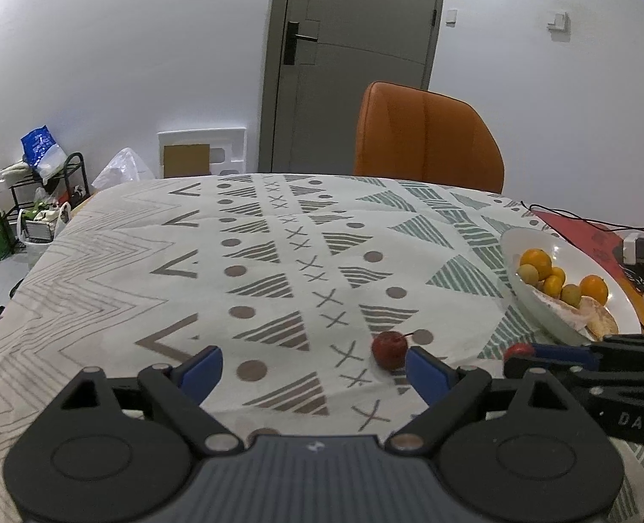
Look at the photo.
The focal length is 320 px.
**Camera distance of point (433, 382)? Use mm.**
107 mm

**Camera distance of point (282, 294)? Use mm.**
235 mm

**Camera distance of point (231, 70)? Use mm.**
1287 mm

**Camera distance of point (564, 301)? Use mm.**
260 mm

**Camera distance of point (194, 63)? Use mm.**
1215 mm

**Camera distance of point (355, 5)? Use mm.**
1192 mm

